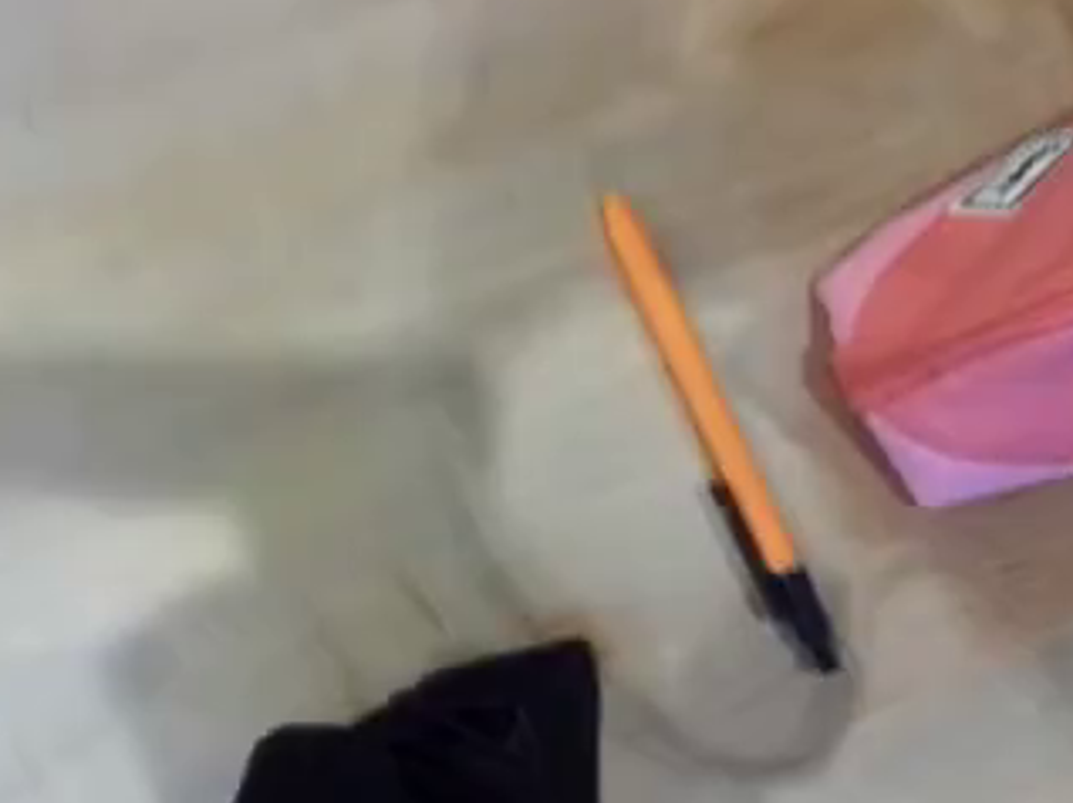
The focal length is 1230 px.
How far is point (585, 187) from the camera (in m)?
0.333
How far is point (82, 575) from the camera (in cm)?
29.4
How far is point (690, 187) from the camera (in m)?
0.343
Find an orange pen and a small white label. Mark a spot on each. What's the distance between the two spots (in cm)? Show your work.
Orange pen: at (744, 494), depth ≈ 34.1 cm
Small white label: at (997, 190), depth ≈ 32.8 cm
Offset in the image plane ≈ 10.4 cm
Depth offset = 34.1 - 32.8 = 1.3 cm
Total distance = sqrt(offset in the image plane^2 + depth offset^2) = sqrt(10.4^2 + 1.3^2) = 10.5 cm
